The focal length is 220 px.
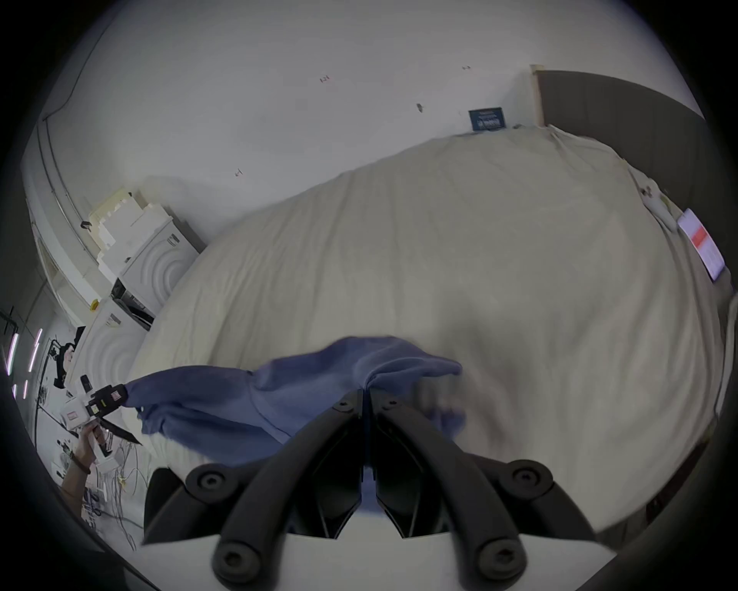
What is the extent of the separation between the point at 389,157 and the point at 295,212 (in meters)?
0.451

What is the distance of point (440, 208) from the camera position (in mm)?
397

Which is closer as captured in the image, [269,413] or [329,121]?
[269,413]

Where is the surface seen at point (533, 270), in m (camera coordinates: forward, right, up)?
(0.237, 0.219, 0.034)

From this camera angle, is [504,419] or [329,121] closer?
[504,419]

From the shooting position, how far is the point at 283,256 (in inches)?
20.24

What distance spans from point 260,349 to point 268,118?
1.066 m

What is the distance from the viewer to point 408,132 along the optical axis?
81.2 cm

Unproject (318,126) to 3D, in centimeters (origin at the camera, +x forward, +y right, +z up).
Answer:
(79.8, -23.4, 78.1)

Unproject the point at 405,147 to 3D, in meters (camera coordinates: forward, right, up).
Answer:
(0.865, 0.171, 0.697)

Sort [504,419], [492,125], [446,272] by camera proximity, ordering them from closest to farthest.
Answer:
[504,419] < [446,272] < [492,125]

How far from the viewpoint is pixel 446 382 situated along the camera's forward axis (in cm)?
20.5

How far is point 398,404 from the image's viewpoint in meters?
0.086

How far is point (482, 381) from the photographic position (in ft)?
0.625

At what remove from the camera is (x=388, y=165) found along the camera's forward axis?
0.717m

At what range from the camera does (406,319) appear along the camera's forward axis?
0.271m

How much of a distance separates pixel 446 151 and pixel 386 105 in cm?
39.9

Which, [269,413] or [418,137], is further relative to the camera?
[418,137]

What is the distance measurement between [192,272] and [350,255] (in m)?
0.989

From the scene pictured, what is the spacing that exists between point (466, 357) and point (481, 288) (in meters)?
0.095

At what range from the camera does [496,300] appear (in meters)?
0.238

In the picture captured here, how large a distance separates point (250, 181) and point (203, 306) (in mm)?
816

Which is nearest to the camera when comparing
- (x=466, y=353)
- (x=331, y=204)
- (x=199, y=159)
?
(x=466, y=353)
